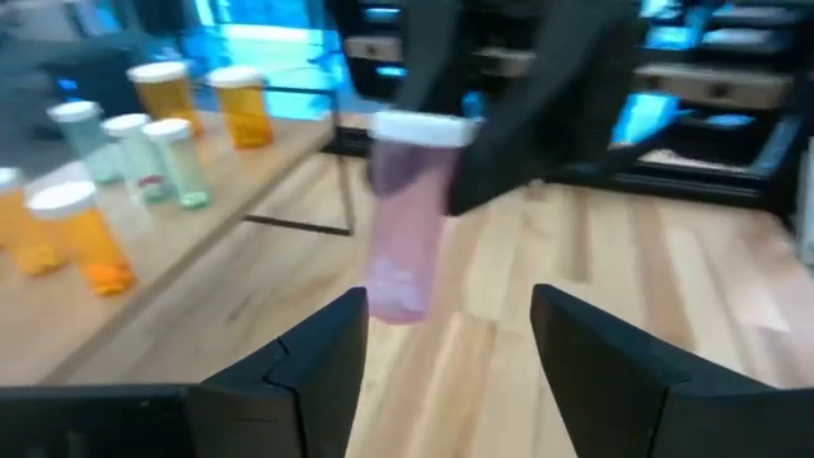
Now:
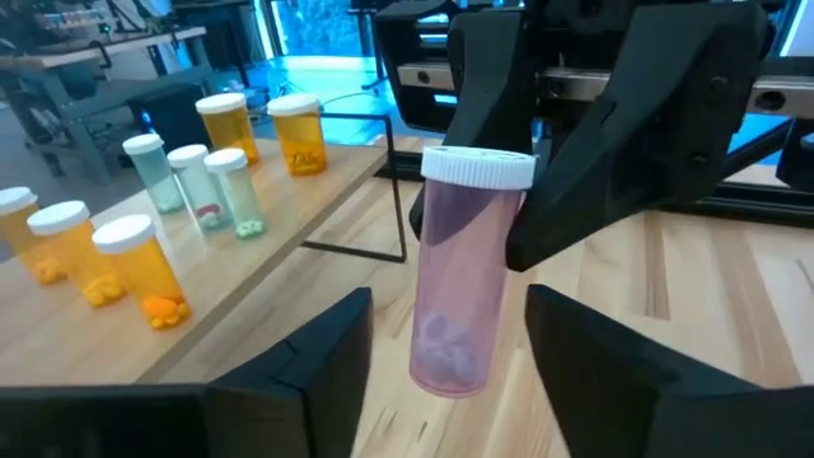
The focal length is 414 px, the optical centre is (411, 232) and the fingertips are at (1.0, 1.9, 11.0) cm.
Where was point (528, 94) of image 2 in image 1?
[463, 69]
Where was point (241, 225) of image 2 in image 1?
[185, 196]
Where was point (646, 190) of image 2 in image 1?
[560, 155]
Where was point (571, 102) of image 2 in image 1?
[500, 77]
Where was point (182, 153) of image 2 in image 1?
[120, 122]
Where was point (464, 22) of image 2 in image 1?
[409, 1]
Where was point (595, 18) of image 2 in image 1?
[522, 3]
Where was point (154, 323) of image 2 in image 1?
[98, 290]
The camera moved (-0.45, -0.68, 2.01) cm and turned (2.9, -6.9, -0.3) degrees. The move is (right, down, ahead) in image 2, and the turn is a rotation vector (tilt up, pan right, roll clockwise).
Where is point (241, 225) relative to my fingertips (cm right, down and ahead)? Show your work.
Match in image 1: (185, 196)
Lens distortion: small
Without the rotation = (185, 196) rotated by (-2.9, 6.9, 0.3) degrees = (247, 217)
Disparity in y = 217 - 225 = -8 px, too small to triangulate
Depth by eye ≈ 30.5 cm
Right of the camera = (x - centre x) × depth / focal length = (241 - 411) × 30.5 / 414 = -12.5 cm
Down from the camera = (y - centre y) × depth / focal length = (225 - 232) × 30.5 / 414 = -0.5 cm
From the fingertips = (right, down, depth) - fingertips = (-12.5, -0.5, 30.5) - (1.0, 1.9, 11.0) = (-13.5, -2.4, 19.5) cm
If I closed now, would that point be between the fingertips? no
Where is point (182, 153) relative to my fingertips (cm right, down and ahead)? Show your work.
Match in image 1: (120, 122)
Lens distortion: small, but the parallax is too slight for a reliable depth
Depth by eye ≈ 29.4 cm
Right of the camera ≈ -16.4 cm
Down from the camera ≈ -5.7 cm
From the fingertips = (right, down, depth) - fingertips = (-16.4, -5.7, 29.4) - (1.0, 1.9, 11.0) = (-17.4, -7.6, 18.4) cm
If I closed now, would that point be between the fingertips? no
